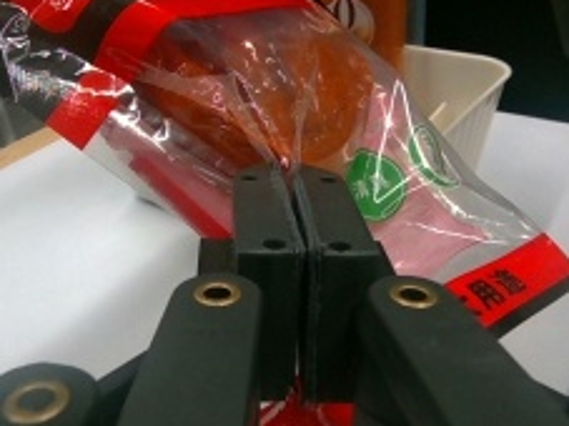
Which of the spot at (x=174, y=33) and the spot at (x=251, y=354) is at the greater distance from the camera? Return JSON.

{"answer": "spot at (x=174, y=33)"}

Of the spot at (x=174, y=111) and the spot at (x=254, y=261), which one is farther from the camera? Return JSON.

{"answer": "spot at (x=174, y=111)"}

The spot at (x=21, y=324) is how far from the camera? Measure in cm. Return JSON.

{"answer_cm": 29.7}

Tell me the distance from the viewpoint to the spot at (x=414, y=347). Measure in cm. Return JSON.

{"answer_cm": 6.4}

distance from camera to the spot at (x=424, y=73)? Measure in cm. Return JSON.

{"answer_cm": 36.1}

